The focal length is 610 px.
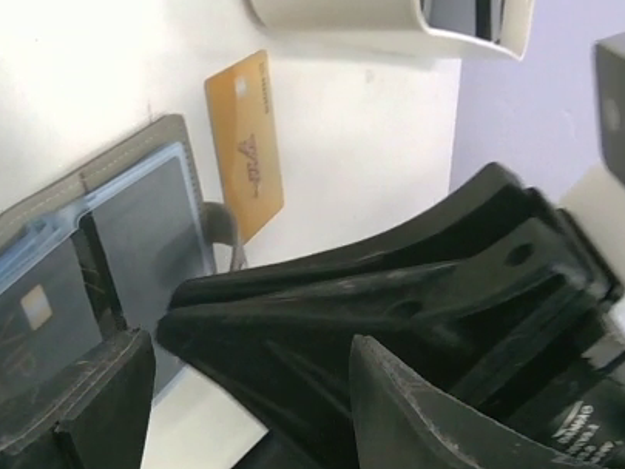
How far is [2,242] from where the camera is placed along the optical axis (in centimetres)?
16.9

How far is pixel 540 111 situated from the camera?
0.693 metres

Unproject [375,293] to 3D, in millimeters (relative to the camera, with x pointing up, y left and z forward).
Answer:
(-18, -18, 179)

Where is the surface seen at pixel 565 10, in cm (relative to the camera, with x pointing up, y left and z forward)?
(23.3, -26.2, 66.1)

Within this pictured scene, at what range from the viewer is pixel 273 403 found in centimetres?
19.3

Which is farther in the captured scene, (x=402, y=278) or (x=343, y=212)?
(x=343, y=212)

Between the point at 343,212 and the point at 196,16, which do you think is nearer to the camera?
the point at 196,16

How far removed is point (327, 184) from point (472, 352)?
235 mm

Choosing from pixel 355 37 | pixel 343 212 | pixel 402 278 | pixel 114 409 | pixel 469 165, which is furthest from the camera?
pixel 469 165

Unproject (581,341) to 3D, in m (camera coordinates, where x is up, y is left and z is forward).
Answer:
(-0.027, -0.067, 0.154)

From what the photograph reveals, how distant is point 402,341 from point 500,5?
0.430m

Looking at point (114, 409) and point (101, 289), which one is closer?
point (114, 409)

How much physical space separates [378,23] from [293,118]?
9.1 cm

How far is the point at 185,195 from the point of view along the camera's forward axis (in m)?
0.239

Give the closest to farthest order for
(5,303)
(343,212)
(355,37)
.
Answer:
(5,303) → (355,37) → (343,212)

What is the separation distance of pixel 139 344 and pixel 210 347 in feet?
0.199

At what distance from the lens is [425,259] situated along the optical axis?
0.654 ft

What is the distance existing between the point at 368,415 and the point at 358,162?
13.07 inches

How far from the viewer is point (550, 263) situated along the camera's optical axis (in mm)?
152

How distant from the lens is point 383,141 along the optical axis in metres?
0.478

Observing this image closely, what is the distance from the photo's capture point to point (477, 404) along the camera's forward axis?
16.8 centimetres

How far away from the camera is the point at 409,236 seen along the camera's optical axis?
20.3 centimetres

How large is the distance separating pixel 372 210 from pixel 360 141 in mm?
67
